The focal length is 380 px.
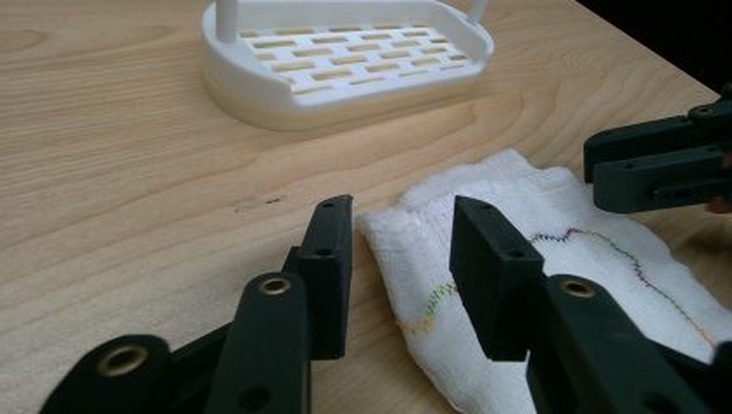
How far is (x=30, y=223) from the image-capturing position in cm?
10.8

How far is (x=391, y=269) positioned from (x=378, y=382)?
3.4cm

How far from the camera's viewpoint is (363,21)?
0.21 metres

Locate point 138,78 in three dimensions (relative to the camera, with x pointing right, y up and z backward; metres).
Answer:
(-0.095, 0.054, -0.156)

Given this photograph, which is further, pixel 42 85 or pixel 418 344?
pixel 42 85

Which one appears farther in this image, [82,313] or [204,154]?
[204,154]

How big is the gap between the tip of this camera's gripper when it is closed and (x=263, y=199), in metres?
0.05

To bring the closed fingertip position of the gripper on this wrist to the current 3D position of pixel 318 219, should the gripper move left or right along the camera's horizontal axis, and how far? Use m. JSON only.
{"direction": "left", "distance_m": 0.021}

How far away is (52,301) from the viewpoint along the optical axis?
98 mm

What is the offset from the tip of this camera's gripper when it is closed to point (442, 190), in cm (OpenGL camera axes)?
(2.3, 1.5, -4.6)

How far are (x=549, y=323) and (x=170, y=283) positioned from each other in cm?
10.0

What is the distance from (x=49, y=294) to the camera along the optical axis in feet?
0.32

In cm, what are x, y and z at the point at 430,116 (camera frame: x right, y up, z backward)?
(3.4, 4.9, -20.1)

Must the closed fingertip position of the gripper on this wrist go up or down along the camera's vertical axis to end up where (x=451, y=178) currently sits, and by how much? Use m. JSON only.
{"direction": "up", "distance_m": 0.021}

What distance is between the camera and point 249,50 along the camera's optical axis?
0.475 ft

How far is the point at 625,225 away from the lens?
0.17 meters

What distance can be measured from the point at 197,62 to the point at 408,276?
5.56 inches

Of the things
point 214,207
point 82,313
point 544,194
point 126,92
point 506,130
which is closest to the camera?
point 82,313

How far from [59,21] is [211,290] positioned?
5.80 inches

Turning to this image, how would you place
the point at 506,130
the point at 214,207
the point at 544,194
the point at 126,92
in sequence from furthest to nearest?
the point at 506,130 → the point at 544,194 → the point at 126,92 → the point at 214,207

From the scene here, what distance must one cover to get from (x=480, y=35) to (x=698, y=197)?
0.14 m

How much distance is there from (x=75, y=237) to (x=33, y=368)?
0.04m

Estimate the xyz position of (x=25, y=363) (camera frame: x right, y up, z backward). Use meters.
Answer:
(-0.081, -0.037, -0.089)

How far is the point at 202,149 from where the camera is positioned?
0.469 ft

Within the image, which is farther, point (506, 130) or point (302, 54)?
point (506, 130)

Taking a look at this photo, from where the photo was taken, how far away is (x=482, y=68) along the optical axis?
0.717 feet

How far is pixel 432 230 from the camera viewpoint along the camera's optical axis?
0.12 metres
